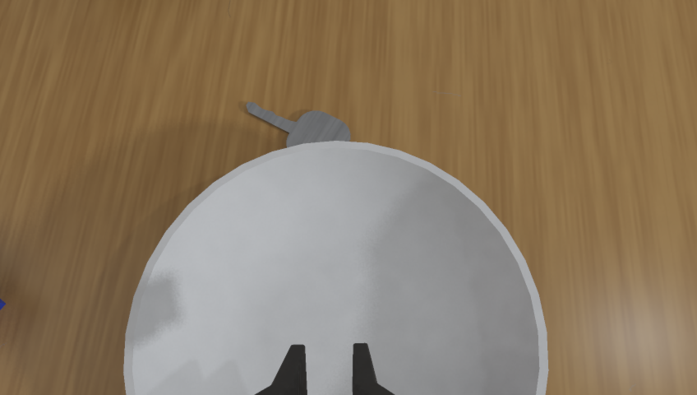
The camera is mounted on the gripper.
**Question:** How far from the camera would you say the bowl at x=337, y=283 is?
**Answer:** Somewhere near 0.209 metres.

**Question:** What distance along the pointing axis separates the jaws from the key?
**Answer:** The key is 0.099 metres ahead.

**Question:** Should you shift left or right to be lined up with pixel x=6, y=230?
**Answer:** Easy: left.

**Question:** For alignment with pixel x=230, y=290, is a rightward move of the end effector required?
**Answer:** no

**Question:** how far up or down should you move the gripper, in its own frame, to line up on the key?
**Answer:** Move 0.073 metres up.

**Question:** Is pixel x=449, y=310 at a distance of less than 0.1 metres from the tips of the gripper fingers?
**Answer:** yes

